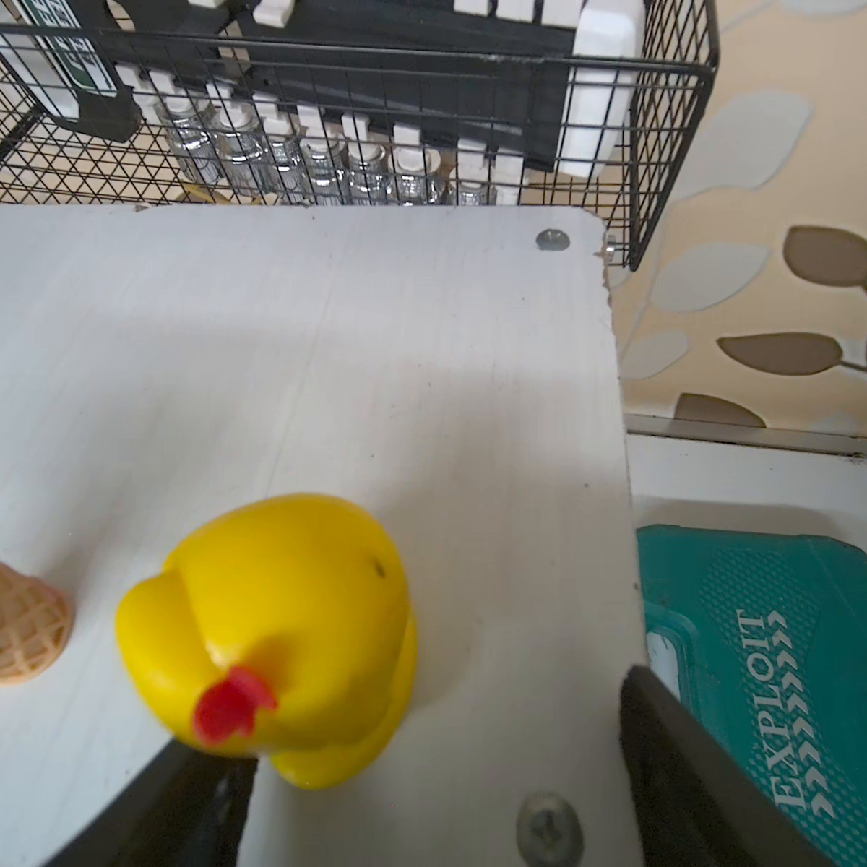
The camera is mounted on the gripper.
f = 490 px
Prompt: At what distance from the camera does the yellow toy seen at (x=279, y=600) appear in m? Round it. Digits only.
Response: 0.07

Prompt: How much do the fingers need to go left or right to get in line with the yellow toy seen at (x=279, y=600) in m? Round it. Digits only. Use signs: + is left.
Response: +0.02

Prompt: The yellow toy seen at (x=279, y=600) relative to the end effector axis, up/down, as seen from the wrist camera in m? Round it. Digits only. Count down as positive.
Response: -0.04

